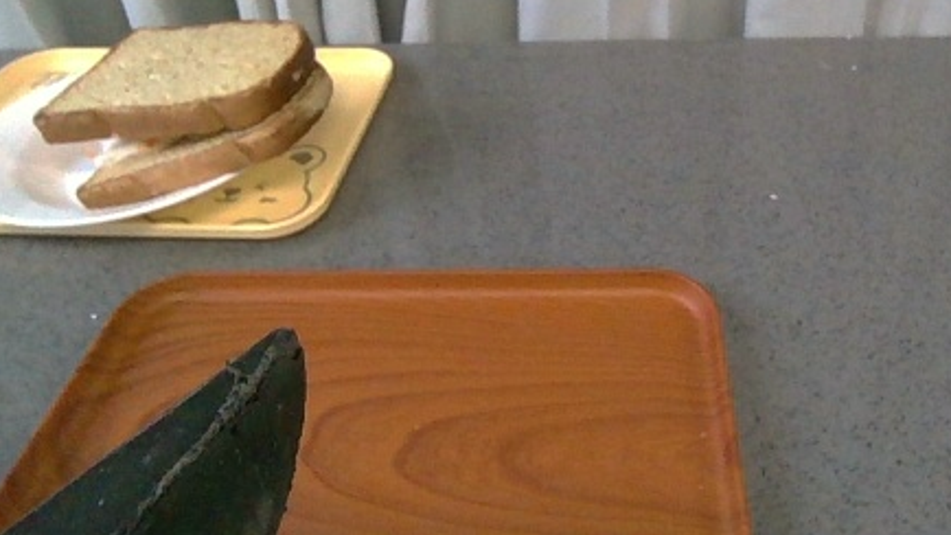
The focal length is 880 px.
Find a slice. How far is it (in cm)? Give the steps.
Pixel: (207, 80)
Edge pixels: (64, 91), (310, 71)
Span in pixels = sqrt((310 - 64)^2 + (91 - 71)^2) = 247 px
True span: about 15.3 cm
Distance = focal length * true span / span in pixels = 880 * 15.3 / 247 = 54.5 cm
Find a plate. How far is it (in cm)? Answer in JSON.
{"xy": [20, 178], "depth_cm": 56.5}
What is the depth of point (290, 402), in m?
0.095
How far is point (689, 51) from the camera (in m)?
0.700
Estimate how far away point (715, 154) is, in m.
0.574
